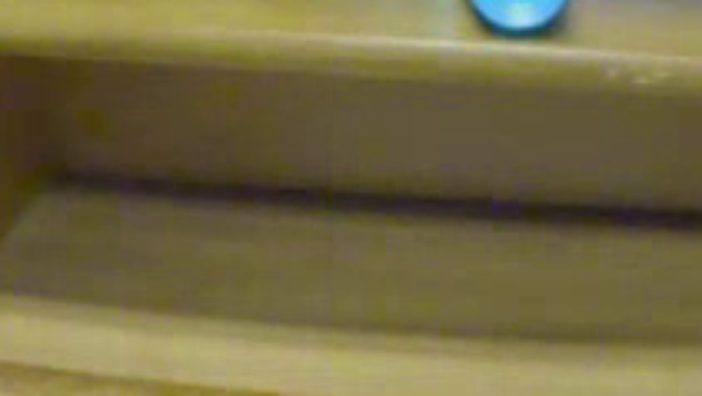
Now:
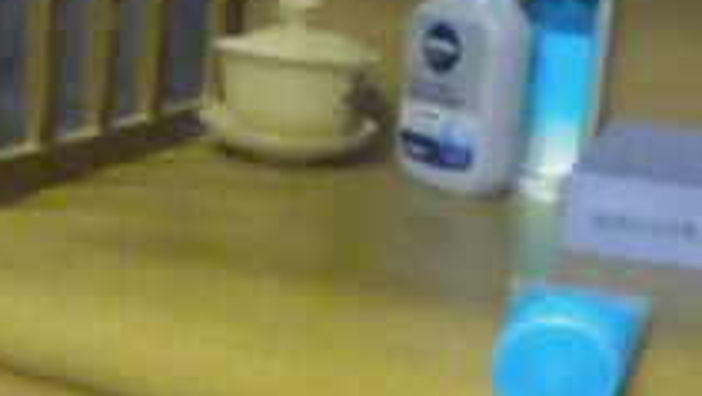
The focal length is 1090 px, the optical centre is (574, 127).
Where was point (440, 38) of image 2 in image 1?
out of view
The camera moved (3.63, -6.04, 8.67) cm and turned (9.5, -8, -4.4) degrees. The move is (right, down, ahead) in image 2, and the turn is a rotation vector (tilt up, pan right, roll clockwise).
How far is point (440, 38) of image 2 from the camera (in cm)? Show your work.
Same point in image 1: out of view, so can't triangulate
Depth by eye ≈ 50.0 cm
